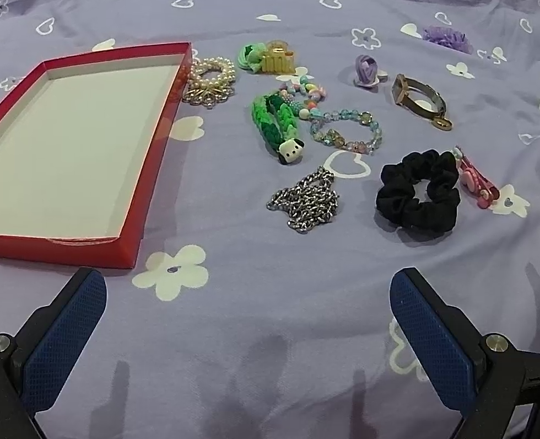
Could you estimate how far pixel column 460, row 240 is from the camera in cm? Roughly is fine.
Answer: That's 20 cm.
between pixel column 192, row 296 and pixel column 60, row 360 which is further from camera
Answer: Pixel column 192, row 296 is the more distant one.
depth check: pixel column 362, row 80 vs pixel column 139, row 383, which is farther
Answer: Farther: pixel column 362, row 80
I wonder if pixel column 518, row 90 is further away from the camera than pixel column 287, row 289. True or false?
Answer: True
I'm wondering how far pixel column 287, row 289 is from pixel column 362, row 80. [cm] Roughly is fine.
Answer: Just about 26 cm.
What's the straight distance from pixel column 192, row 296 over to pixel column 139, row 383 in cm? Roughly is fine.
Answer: Roughly 5 cm in a straight line.
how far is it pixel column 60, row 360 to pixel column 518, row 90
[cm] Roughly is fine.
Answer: Approximately 55 cm.
